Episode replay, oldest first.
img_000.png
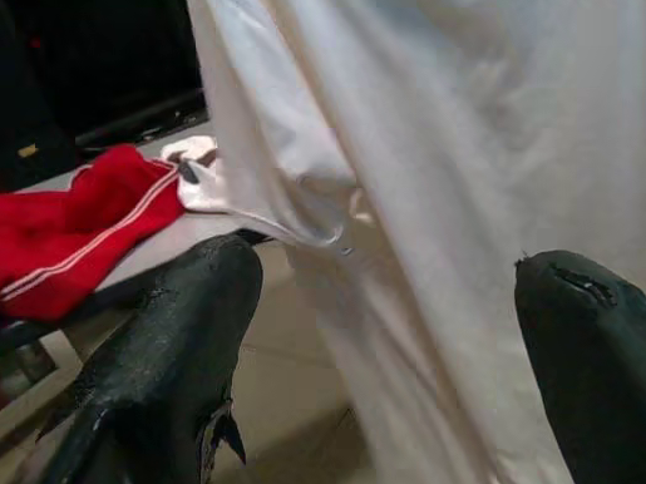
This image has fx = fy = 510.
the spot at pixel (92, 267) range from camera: 17.4 inches
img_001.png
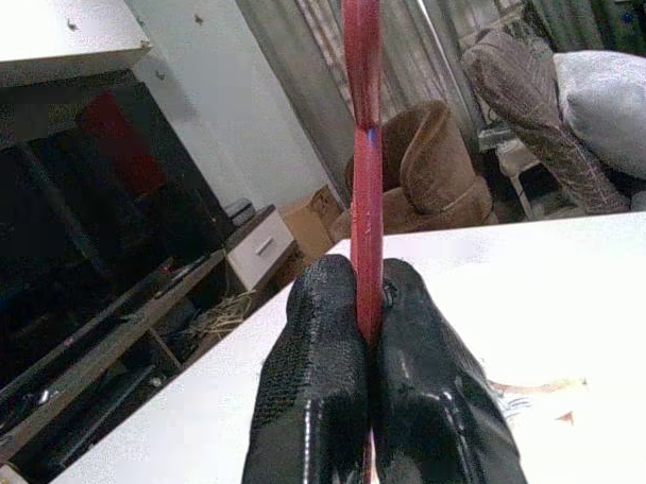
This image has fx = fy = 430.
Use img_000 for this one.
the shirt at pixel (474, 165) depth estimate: 13.8 inches
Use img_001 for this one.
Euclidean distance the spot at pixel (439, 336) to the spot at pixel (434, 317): 0.2 inches
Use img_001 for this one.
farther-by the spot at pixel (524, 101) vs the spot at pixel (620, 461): 22.9 inches
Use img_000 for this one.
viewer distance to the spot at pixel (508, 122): 13.5 inches
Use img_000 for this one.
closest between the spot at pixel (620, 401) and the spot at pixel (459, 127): The spot at pixel (620, 401)
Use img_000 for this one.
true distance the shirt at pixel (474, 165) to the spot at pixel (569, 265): 11.0 inches
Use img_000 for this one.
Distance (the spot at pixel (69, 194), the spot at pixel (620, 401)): 22.7 inches
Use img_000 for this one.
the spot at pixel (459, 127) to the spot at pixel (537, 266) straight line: 10.6 inches
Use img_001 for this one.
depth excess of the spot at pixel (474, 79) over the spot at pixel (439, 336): 28.9 inches
